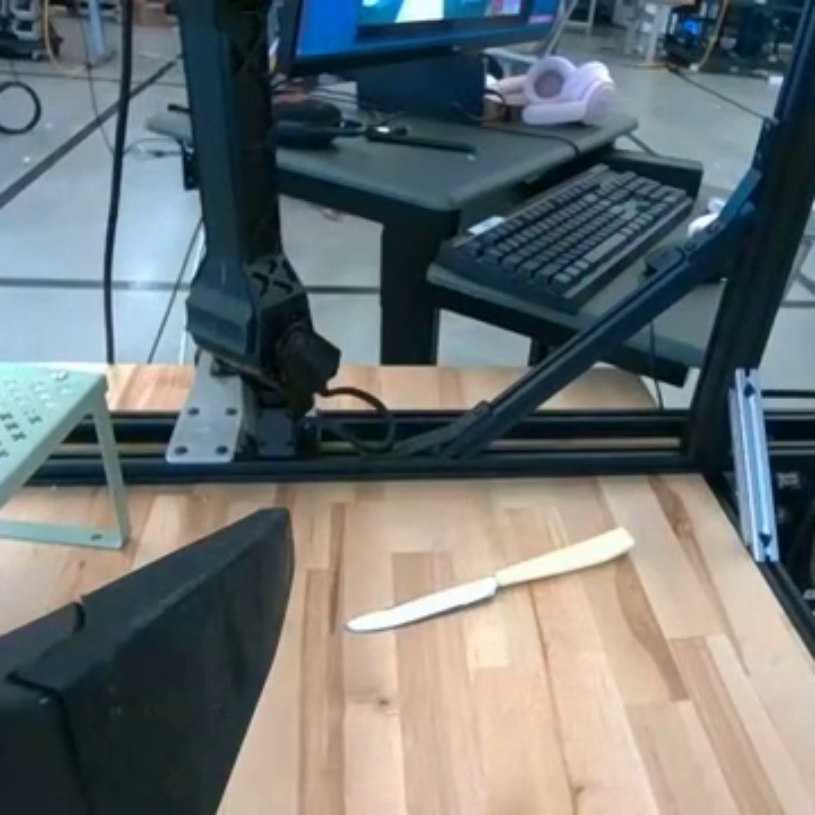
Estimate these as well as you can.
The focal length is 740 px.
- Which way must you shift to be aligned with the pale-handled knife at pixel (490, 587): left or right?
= left
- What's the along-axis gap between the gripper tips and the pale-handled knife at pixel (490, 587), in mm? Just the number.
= 336
